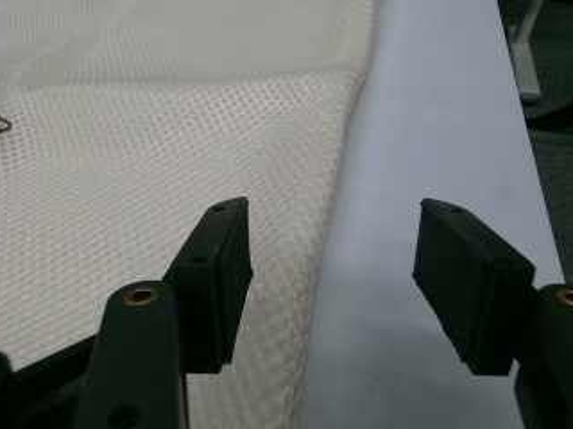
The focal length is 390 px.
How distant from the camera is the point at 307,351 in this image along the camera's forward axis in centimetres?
12.2

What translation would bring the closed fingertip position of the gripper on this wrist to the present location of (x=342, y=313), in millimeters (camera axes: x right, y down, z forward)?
(6, 26, 16)

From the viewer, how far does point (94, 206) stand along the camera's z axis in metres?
0.17

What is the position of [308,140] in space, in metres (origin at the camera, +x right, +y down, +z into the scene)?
(0.011, -0.035, 0.181)

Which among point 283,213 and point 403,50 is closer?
point 283,213

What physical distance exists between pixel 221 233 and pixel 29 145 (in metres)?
0.17

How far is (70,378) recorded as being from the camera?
0.06 m

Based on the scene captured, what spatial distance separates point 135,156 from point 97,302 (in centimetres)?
7.7

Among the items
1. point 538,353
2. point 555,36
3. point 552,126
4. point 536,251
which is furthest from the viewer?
point 555,36

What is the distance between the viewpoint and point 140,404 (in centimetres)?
4.7

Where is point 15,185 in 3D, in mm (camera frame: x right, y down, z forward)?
(-125, -14, 183)

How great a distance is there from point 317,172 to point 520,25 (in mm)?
1633

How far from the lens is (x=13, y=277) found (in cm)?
14.9

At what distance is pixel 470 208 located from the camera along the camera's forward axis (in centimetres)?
15.0

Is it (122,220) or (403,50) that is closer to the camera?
(122,220)

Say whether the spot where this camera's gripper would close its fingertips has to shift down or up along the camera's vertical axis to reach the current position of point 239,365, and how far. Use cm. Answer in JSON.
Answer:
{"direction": "down", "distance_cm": 4.0}

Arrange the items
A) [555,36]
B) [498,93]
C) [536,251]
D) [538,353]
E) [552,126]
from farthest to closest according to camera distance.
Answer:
[555,36]
[552,126]
[498,93]
[536,251]
[538,353]

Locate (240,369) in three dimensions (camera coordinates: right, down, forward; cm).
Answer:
(-1.4, 4.7, 11.9)

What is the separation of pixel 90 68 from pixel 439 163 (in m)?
0.21

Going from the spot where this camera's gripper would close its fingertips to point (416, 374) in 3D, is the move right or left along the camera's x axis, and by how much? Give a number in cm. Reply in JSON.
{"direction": "right", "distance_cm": 2.6}

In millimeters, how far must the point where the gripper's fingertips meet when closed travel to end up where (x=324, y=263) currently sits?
31

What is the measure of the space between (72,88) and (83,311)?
13.2cm

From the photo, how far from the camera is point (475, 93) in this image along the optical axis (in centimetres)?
19.5

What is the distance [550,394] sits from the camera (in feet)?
0.19

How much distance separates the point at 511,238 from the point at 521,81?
4.565 feet

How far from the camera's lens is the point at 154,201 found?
16.8 centimetres
